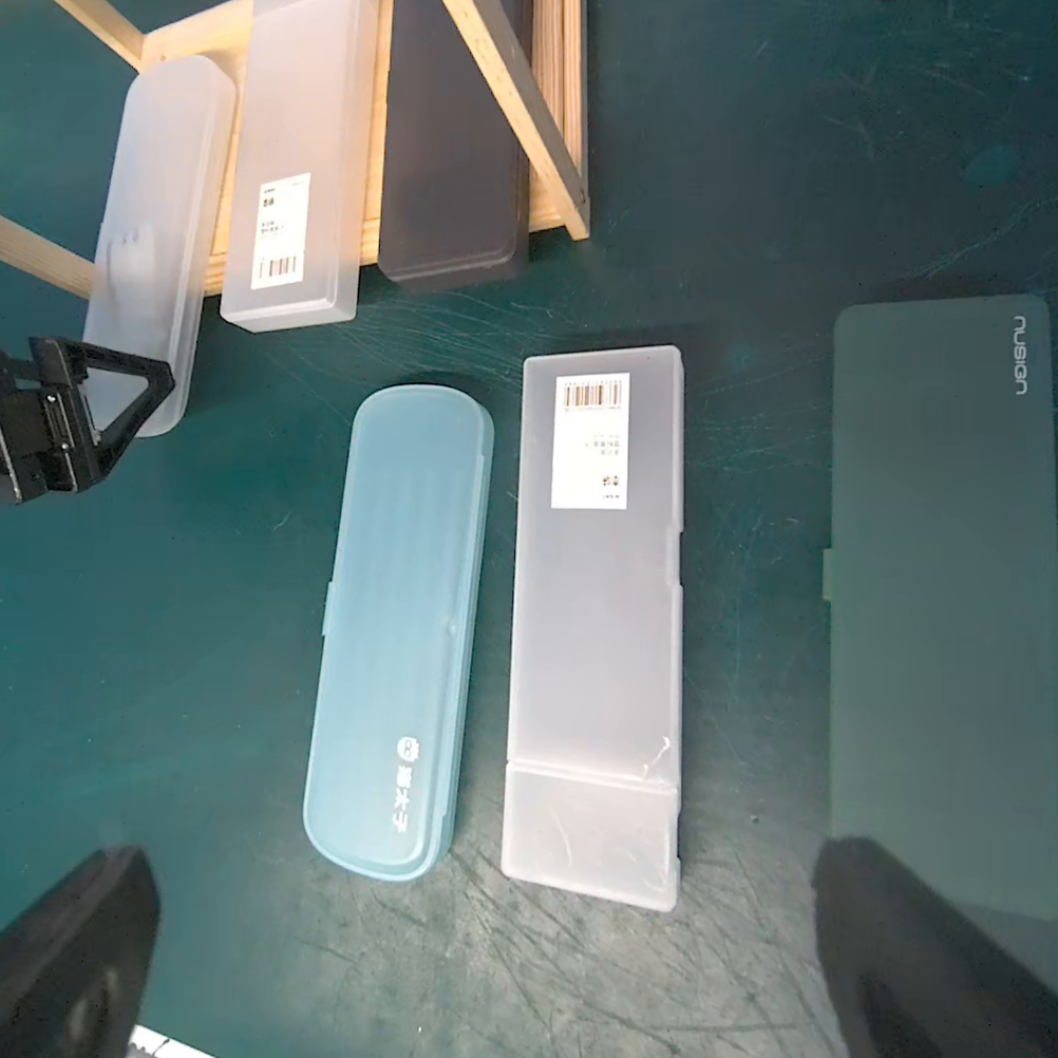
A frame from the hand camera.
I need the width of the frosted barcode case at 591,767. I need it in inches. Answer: It measures about 2.8in.
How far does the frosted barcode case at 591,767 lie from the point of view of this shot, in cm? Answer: 28.9cm, roughly.
